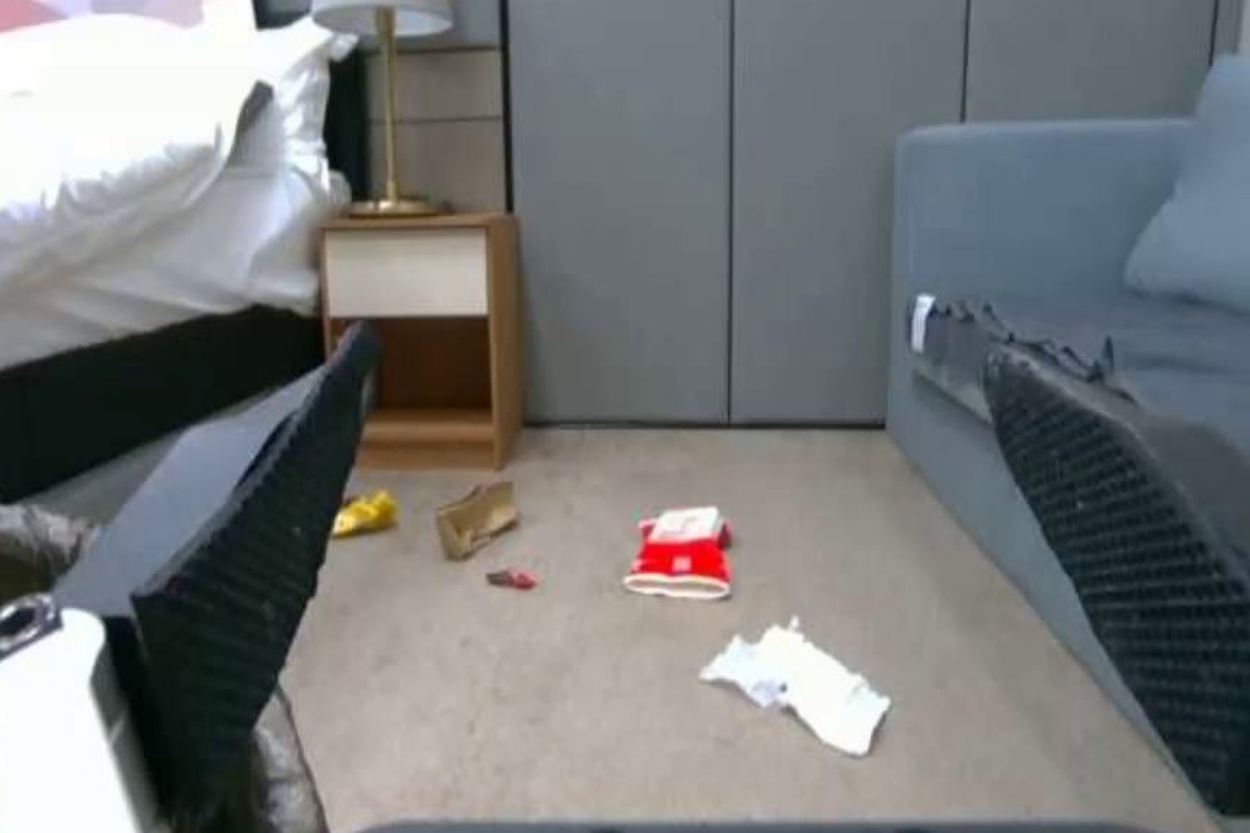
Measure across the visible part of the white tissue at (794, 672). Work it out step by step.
Real size ≈ 20.3 cm
Edges: (732, 640), (882, 718)
Size in the image = √((882 − 732)² + (718 − 640)²) = 169 px
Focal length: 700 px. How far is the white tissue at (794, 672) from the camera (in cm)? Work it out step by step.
Distance from the camera = focal length × real size / size in the image = 700 × 20.3 / 169 = 84.1 cm
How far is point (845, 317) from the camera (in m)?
1.75
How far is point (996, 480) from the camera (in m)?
1.09
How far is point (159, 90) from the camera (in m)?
1.16
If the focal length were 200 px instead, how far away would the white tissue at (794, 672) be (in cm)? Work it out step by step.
Distance from the camera = focal length × real size / size in the image = 200 × 20.3 / 169 = 24.0 cm
